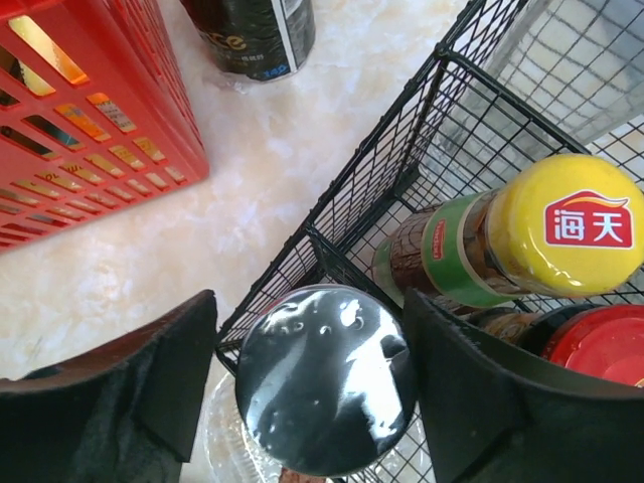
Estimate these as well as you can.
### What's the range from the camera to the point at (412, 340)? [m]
Estimated at 0.138 metres.

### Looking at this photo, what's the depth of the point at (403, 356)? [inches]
Around 4.7 inches.

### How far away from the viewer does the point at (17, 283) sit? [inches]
Depth: 12.8 inches.

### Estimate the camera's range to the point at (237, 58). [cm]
Somewhere near 31.6 centimetres.

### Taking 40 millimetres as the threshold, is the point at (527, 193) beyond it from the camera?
yep

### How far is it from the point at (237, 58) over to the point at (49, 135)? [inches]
My estimate is 6.5 inches.

